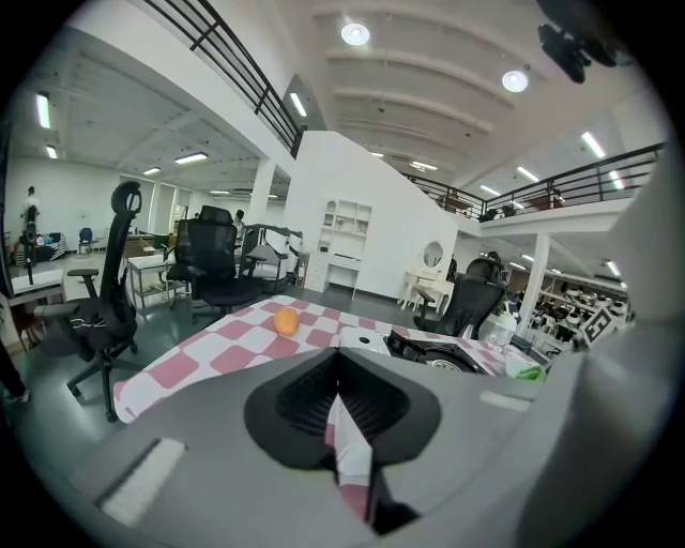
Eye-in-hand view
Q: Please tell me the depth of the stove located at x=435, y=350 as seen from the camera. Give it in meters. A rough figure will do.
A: 0.29 meters, roughly.
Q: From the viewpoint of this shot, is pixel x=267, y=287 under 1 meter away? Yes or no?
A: no
